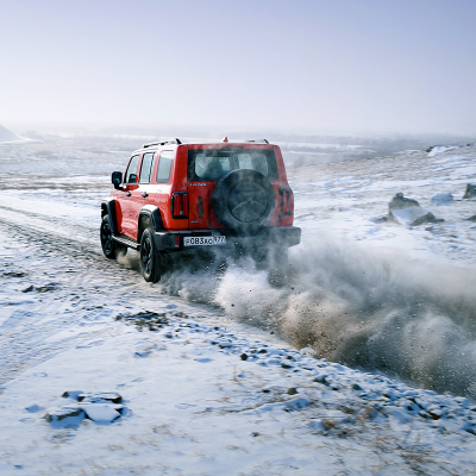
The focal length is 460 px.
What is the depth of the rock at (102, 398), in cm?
306.8
